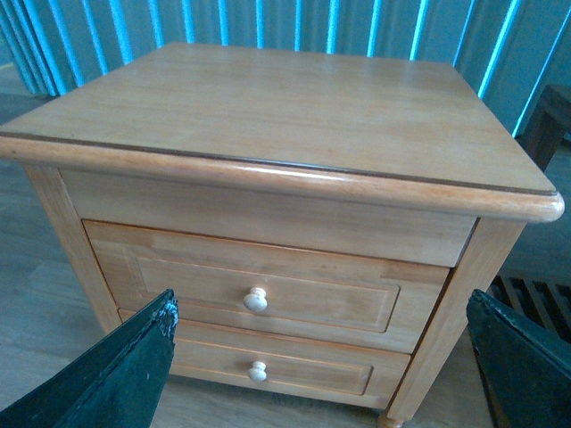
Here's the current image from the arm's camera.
Q: Is the gripper going to be short of the shallower drawer at 340,374 even after moving 0.52 m in the direction it points?
1. No 2. Yes
A: 1.
Q: Is the closest approach of the TCP's axis to the wooden nightstand within 0.04 m?
1. No 2. Yes
A: 1.
Q: Gripper-to-shallower drawer at 340,374 alignment offset, please.
1. right: 0.064 m; up: 0.350 m 2. left: 0.064 m; up: 0.350 m 3. left: 0.064 m; down: 0.350 m 4. right: 0.064 m; down: 0.350 m
A: 4.
Q: What's the remaining forward stroke to the wooden nightstand?
1. 0.415 m 2. 0.190 m 3. 0.087 m 4. 0.903 m
A: 2.
